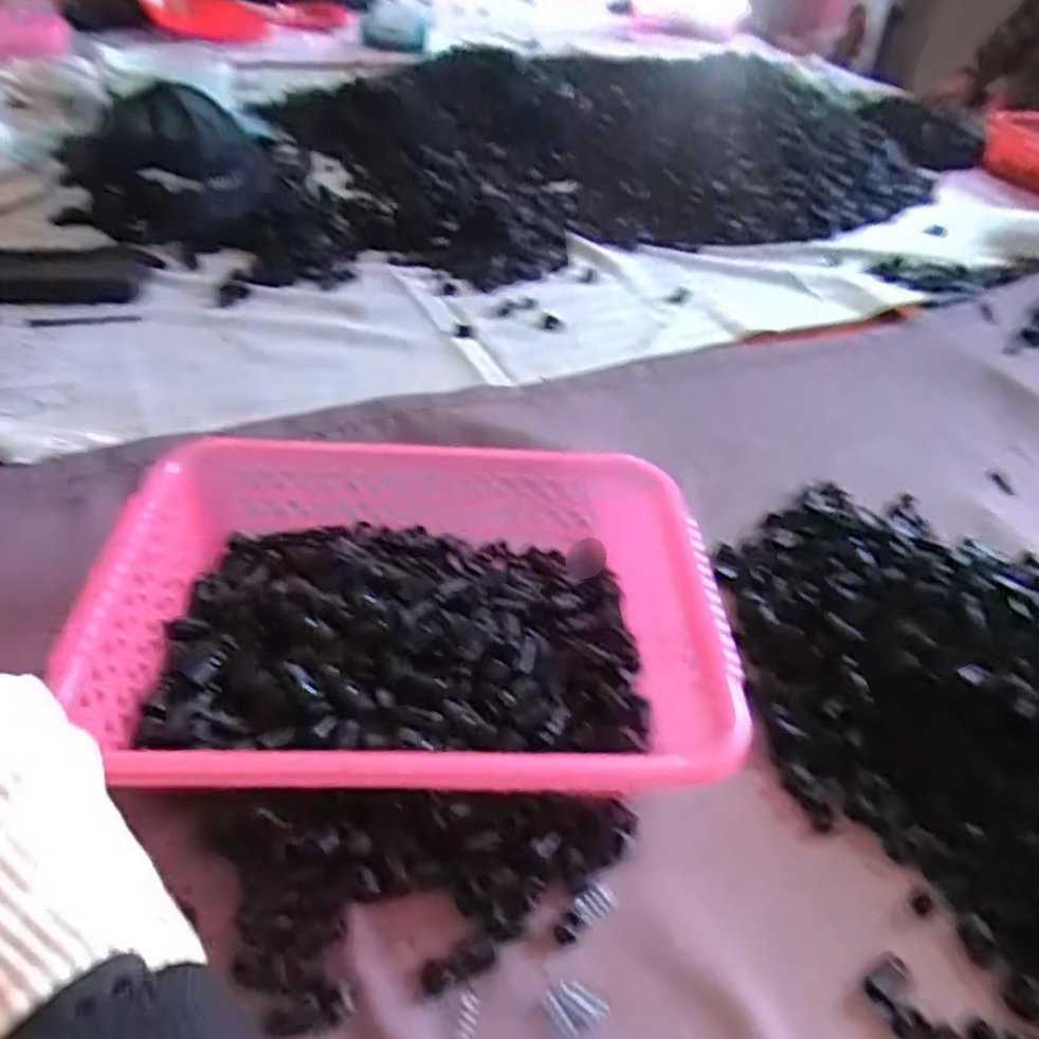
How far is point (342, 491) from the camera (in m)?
0.367
